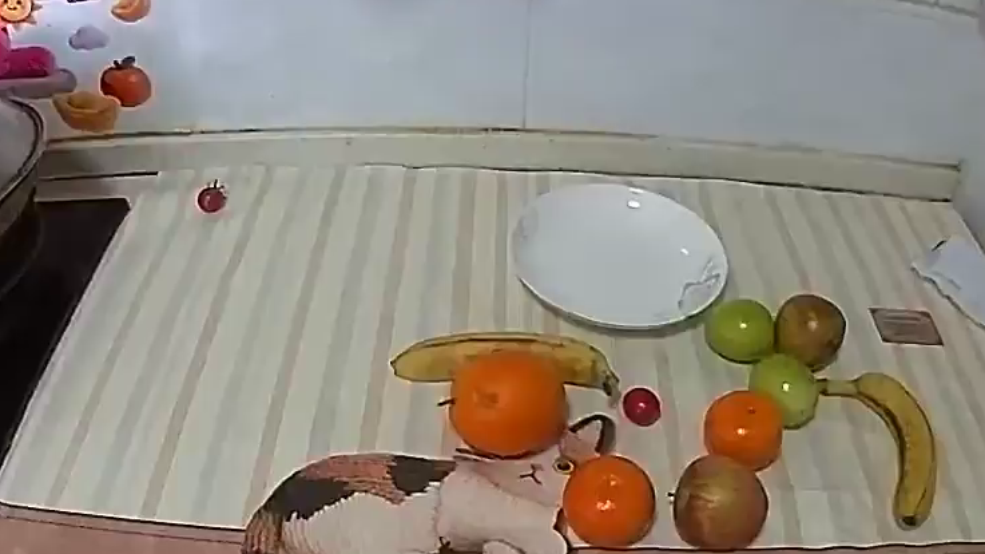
<question>Is it untrue that the red-green apple at [719, 503] is not right of the large orange at [505, 400]?</question>
<answer>yes</answer>
<question>Is pulling the large orange at [505, 400] to the right in the photo a way to move it away from the brown pear at [810, 329]?</question>
<answer>no</answer>
<question>Rotating the image by a half turn, which half holds the red-green apple at [719, 503], left or right?</question>
<answer>left</answer>
<question>If you slide a card upward over the picture from the bottom, which of the large orange at [505, 400] or the red-green apple at [719, 503] disappears sooner?</question>
<answer>the red-green apple</answer>
<question>If your eyes travel down the frame, which of the red-green apple at [719, 503] or the brown pear at [810, 329] is the final one they meet?</question>
<answer>the red-green apple</answer>
